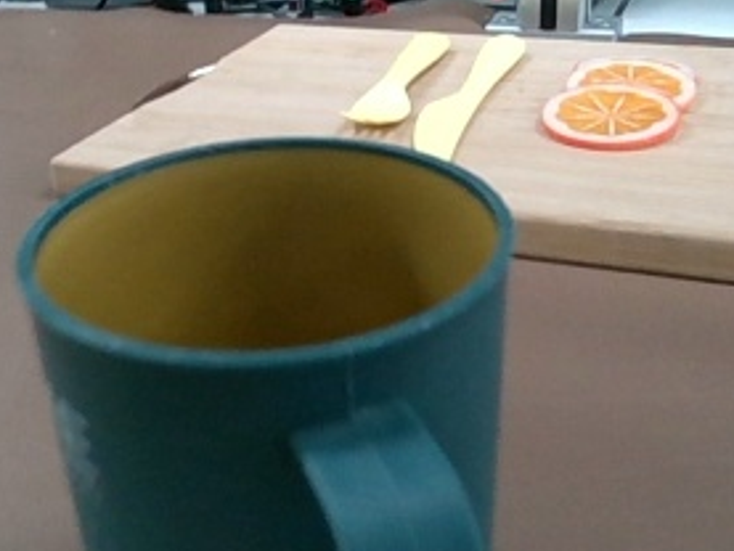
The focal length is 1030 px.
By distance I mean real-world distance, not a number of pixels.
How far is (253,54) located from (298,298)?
1.235 ft

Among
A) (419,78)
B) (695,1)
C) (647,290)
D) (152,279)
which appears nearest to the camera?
(152,279)

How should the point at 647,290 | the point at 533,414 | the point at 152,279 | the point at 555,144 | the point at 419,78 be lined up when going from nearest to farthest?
the point at 152,279 < the point at 533,414 < the point at 647,290 < the point at 555,144 < the point at 419,78

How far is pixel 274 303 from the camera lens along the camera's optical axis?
215 millimetres

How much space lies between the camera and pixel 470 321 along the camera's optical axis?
5.90 inches

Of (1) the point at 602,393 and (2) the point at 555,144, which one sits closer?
(1) the point at 602,393

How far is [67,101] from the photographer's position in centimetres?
55.8

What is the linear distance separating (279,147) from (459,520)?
9.8 cm

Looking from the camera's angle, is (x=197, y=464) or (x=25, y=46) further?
(x=25, y=46)

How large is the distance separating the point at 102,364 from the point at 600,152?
30.6 cm

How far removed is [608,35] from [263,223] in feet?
1.488

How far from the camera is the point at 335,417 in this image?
5.49 inches

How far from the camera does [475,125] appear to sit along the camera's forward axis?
446 millimetres

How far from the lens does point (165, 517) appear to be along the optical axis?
152 millimetres

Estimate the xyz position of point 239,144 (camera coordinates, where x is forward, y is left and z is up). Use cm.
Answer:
(20.2, 2.5, 2.6)

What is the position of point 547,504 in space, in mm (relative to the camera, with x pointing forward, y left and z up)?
(251, -43, -55)

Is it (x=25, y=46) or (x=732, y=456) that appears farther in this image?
(x=25, y=46)

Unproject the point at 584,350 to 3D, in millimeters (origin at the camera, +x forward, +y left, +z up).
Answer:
(313, -65, -23)

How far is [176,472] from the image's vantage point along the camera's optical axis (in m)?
0.146

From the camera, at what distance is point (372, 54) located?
554mm

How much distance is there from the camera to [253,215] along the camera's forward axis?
0.679 ft

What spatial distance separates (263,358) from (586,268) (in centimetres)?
24.3

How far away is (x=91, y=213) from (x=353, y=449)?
77 mm
